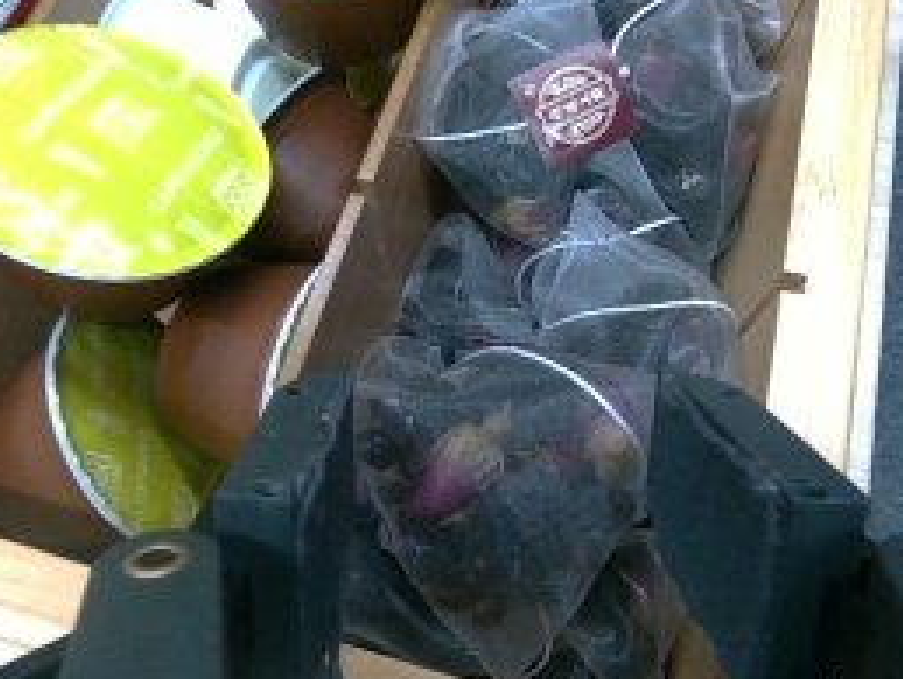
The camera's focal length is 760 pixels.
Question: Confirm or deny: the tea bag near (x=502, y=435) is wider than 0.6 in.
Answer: Yes.

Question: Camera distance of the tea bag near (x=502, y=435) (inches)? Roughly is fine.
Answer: 4 in.

